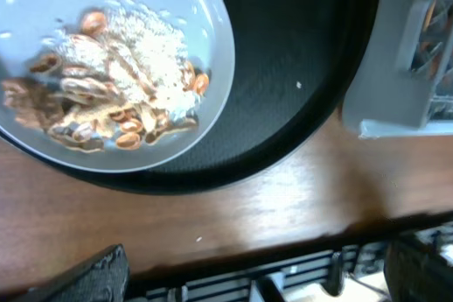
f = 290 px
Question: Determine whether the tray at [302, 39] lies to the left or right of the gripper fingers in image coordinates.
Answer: Right.

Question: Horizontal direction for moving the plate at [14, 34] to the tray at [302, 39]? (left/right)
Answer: Right.

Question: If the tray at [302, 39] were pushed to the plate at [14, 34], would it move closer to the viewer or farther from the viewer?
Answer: Closer.

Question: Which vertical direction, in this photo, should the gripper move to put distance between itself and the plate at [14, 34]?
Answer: Down.

